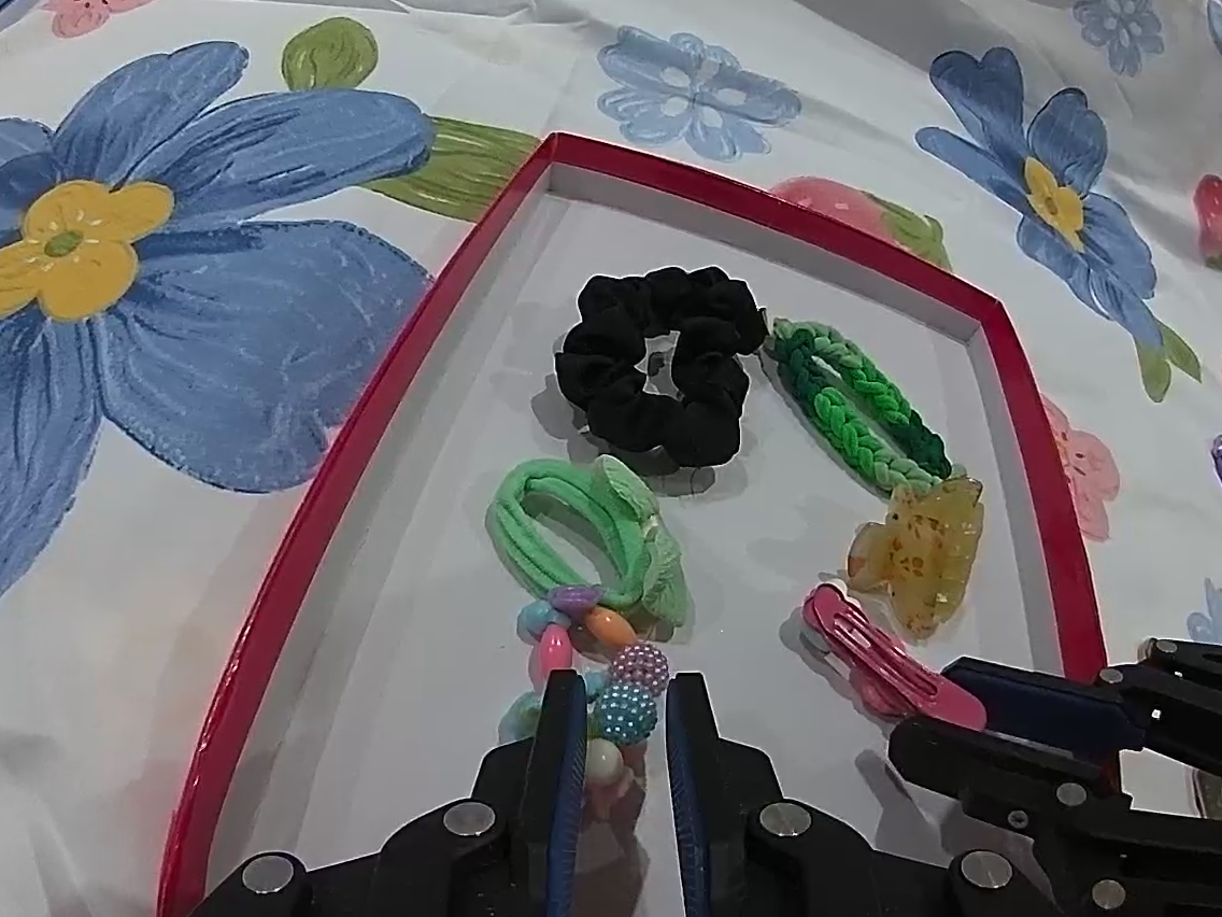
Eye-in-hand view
Prompt: 27 mm of clearance, enough for the black scrunchie at 710,309? Answer yes or no.
Response: no

Prompt: Measure the black scrunchie at 710,309 to the green scrunchie at 602,493, straight line.
Response: 78 mm

Prompt: Along the viewing direction, how far away is the red-rimmed white tray at 375,668?
Response: 134 mm

Prompt: Looking at this photo, is the black scrunchie at 710,309 or the green scrunchie at 602,493 farther from where the picture was taken?
Response: the black scrunchie

